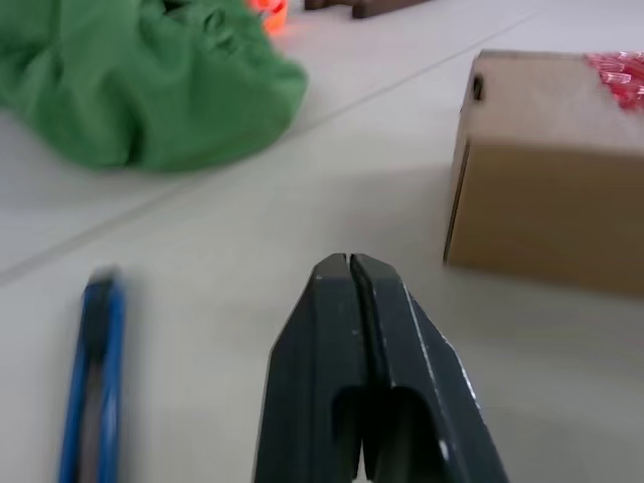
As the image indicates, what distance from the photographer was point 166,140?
0.228 metres

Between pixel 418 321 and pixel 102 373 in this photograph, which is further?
pixel 102 373

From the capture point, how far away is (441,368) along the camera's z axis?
60 mm

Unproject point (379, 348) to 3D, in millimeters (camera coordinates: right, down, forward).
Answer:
(9, 16, 61)

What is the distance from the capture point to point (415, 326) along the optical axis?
0.065 metres

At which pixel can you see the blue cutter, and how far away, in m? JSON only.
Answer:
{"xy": [96, 373], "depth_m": 0.142}

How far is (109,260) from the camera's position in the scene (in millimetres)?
193

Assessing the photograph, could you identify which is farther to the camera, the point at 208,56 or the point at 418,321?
the point at 208,56

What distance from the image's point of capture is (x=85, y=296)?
16.7cm

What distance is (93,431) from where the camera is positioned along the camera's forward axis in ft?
0.418

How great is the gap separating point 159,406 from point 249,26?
256 millimetres

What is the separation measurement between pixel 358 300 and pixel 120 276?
148mm

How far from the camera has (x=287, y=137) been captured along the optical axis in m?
0.284

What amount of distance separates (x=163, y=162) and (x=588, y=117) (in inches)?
8.49

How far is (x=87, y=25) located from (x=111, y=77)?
35mm

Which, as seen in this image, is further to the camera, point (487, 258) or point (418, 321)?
point (487, 258)

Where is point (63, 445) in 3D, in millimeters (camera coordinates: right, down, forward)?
(-80, 63, 121)

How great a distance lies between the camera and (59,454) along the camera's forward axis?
0.120 m
